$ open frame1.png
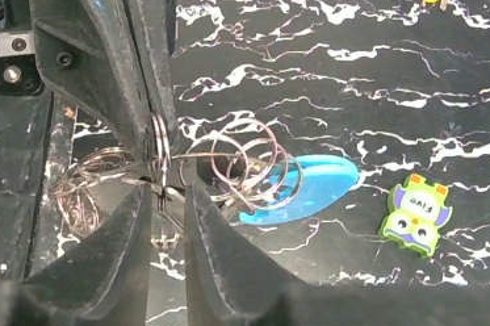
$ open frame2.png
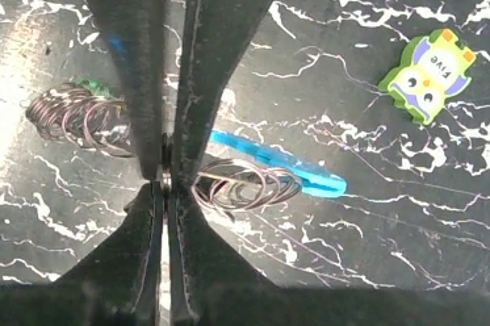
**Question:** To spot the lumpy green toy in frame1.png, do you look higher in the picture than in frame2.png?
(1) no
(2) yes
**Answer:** (1) no

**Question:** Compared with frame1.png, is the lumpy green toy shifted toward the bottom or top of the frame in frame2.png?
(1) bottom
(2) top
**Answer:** (2) top

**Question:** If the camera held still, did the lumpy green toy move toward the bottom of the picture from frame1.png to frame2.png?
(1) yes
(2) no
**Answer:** (2) no

